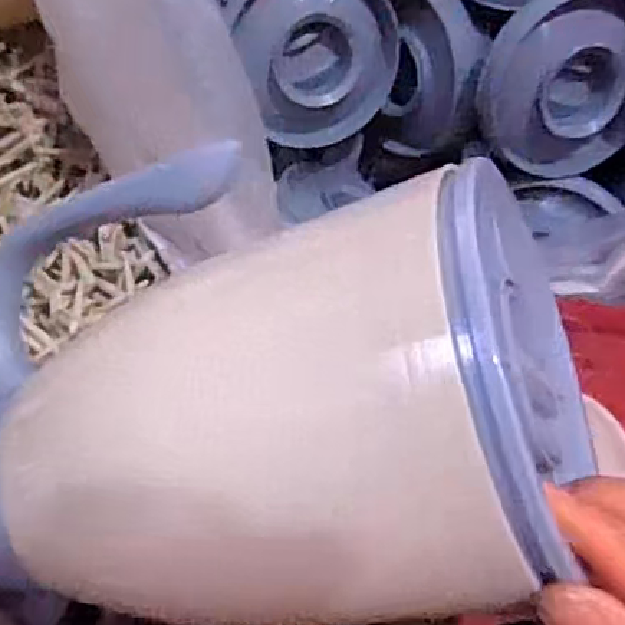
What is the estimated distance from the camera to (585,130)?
2.006ft

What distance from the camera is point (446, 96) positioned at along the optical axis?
64.4 cm

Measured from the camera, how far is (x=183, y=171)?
0.301 metres

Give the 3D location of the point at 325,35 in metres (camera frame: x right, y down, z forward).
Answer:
(0.010, -0.208, 0.624)

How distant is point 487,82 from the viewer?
1.974 ft

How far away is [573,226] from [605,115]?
84 millimetres

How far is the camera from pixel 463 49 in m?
0.625

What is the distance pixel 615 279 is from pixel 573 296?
0.030m

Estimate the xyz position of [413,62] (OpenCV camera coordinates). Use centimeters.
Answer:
(7.8, -19.5, 64.9)

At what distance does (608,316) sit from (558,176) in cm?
12.1

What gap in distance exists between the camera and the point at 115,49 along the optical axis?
0.464 meters

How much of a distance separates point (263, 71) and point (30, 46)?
18.4 cm

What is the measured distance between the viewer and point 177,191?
0.301 metres

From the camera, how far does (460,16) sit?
24.42 inches

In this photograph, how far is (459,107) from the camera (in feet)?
2.084

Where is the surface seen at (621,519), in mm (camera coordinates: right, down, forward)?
(88, 59, 236)
